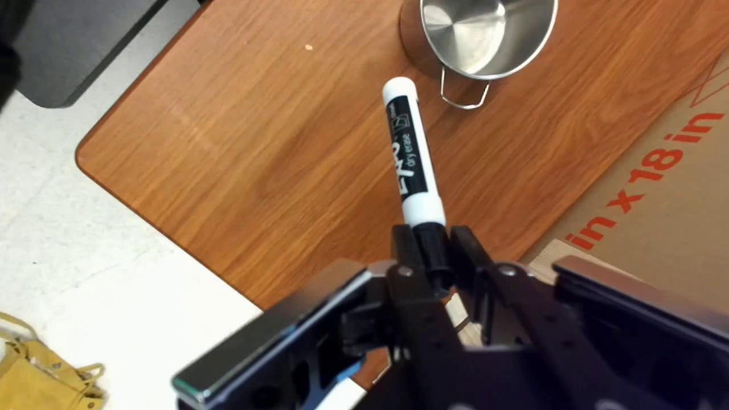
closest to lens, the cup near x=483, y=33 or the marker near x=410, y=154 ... the marker
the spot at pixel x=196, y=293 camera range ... 43.3 in
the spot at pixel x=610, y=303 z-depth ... 4.4 in
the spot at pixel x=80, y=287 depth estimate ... 41.5 in
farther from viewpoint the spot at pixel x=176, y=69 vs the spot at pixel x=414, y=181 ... the spot at pixel x=176, y=69
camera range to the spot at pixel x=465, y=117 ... 13.8 in
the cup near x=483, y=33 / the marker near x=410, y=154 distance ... 8.0 in
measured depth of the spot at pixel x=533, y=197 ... 14.8 in
